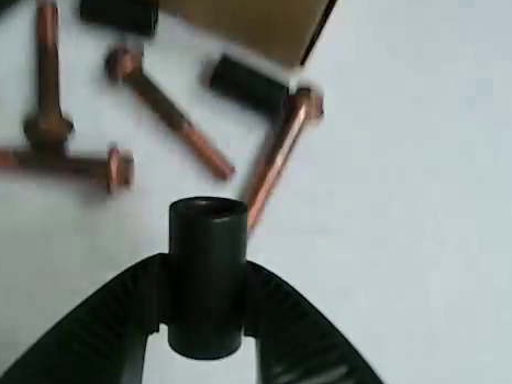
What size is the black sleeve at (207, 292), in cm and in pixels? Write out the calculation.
True size ≈ 4.3 cm
Endpoints: (207, 359), (208, 197)
Size in the image = √((208 − 207)² + (359 − 197)²) = 162 px
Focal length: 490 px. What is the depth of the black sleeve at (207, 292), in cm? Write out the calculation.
Distance from the camera = focal length × true size / size in the image = 490 × 4.3 / 162 = 13.0 cm
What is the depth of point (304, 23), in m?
0.226
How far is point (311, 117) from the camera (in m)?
0.226
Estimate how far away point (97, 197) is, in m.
0.207
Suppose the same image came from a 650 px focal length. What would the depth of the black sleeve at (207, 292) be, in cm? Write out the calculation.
Distance from the camera = focal length × true size / size in the image = 650 × 4.3 / 162 = 17.3 cm
